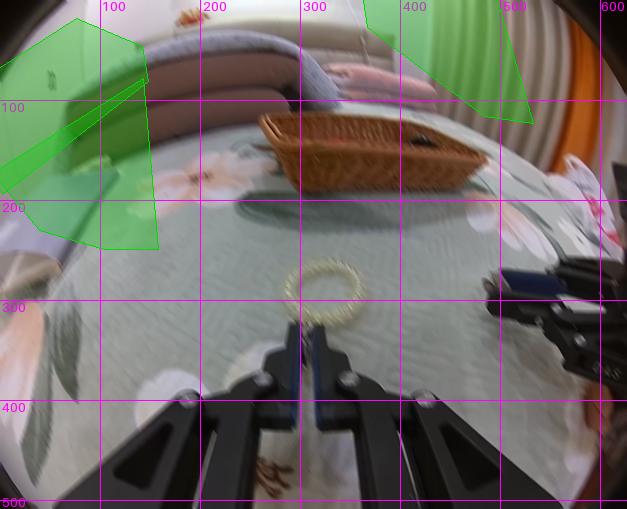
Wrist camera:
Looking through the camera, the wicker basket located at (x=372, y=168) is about 22.6 cm away.
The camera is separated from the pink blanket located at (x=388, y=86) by 98.6 cm.
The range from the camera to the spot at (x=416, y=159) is 21.5 cm.
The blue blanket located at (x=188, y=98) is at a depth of 42.6 cm.
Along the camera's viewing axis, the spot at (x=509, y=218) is 25.1 cm out.
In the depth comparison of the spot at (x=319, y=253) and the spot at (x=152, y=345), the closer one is the spot at (x=152, y=345).
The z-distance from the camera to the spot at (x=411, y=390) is 11.3 cm.
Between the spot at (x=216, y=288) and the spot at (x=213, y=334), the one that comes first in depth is the spot at (x=213, y=334).
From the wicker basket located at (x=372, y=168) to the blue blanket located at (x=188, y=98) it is 51.4 cm.
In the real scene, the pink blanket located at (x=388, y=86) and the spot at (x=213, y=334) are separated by 141.8 cm, point to point.
